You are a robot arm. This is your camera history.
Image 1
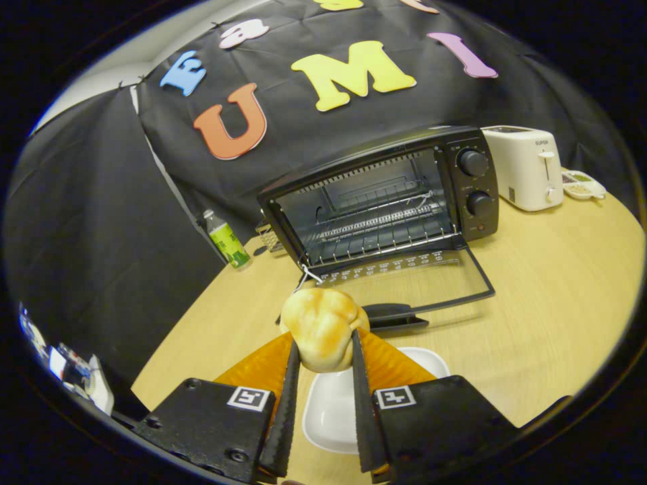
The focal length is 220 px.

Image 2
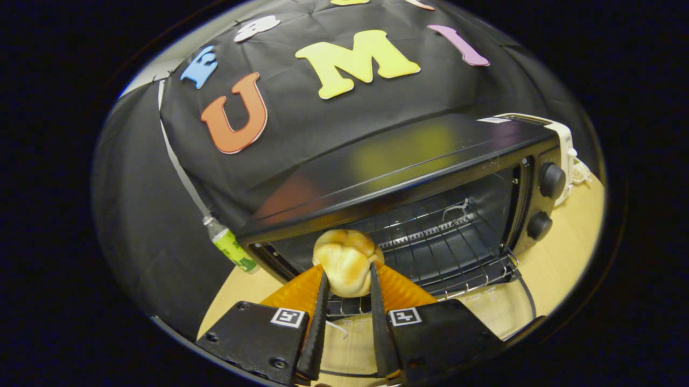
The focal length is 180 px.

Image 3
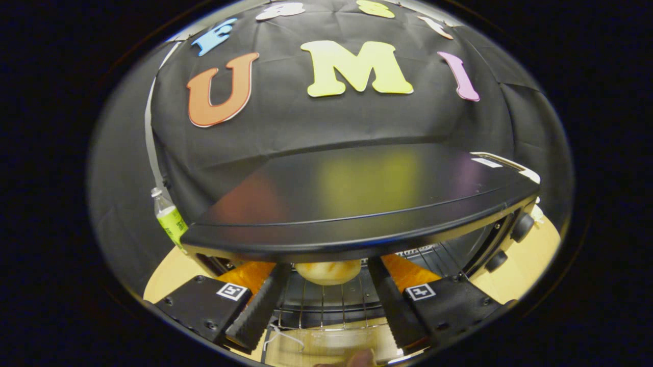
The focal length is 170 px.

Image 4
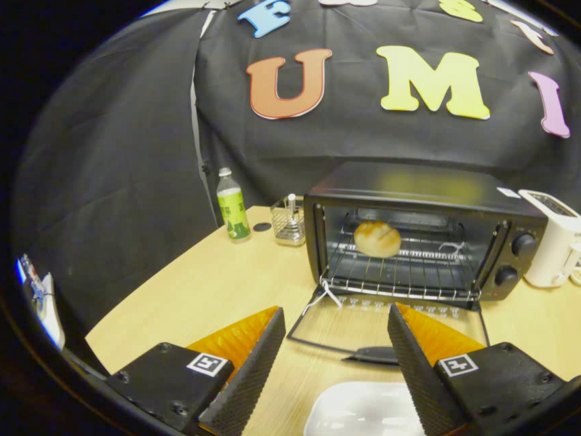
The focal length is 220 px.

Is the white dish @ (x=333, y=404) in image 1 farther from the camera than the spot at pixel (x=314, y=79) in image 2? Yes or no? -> no
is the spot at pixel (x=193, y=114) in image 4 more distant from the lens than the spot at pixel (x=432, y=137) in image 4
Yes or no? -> yes
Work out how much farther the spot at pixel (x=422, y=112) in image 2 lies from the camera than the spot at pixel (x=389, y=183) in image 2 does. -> 31.1 centimetres
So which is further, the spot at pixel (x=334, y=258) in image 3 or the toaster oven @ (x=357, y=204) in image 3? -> the toaster oven @ (x=357, y=204) in image 3
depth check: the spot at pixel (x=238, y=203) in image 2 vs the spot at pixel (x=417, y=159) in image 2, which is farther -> the spot at pixel (x=238, y=203) in image 2
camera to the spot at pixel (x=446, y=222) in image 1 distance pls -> 31.3 centimetres
